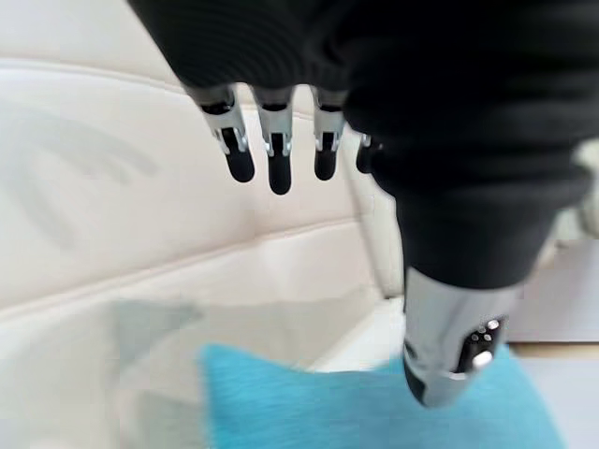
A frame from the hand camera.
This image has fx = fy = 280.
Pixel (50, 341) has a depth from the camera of 0.197 m.
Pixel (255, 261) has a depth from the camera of 0.355 m.
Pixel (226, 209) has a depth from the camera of 0.335 m.
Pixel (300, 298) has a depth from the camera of 0.401 m.
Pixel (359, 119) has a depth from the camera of 0.062 m.
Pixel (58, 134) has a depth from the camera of 0.225 m.
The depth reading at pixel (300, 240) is 0.430 m.
